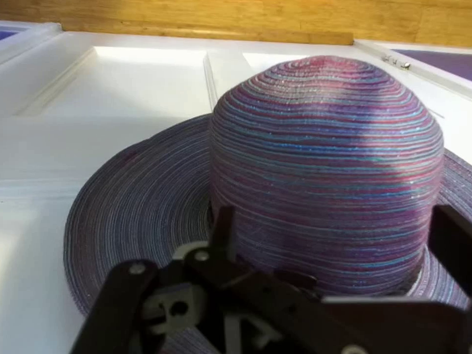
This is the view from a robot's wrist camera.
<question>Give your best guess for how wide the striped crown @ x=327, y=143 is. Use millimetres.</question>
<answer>144 mm.</answer>
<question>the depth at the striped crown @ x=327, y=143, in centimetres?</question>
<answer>19.7 cm.</answer>
